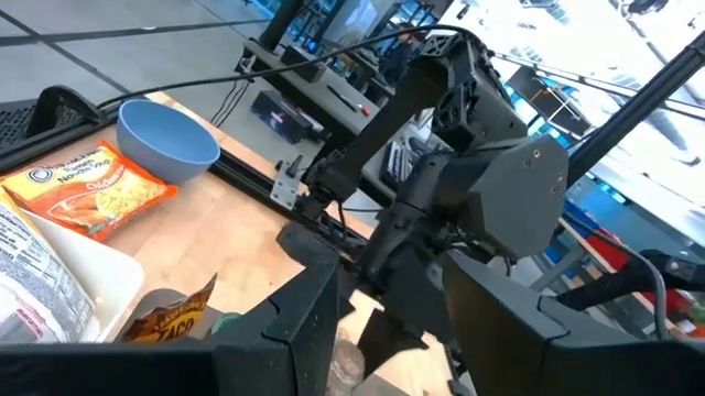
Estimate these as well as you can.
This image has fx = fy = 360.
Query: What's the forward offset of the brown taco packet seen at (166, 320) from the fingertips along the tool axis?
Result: 12.4 cm
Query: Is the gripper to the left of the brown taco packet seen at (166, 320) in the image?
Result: nope
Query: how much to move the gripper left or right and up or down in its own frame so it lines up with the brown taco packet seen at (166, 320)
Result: left: 15.3 cm, down: 12.1 cm
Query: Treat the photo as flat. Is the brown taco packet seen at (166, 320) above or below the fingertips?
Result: below
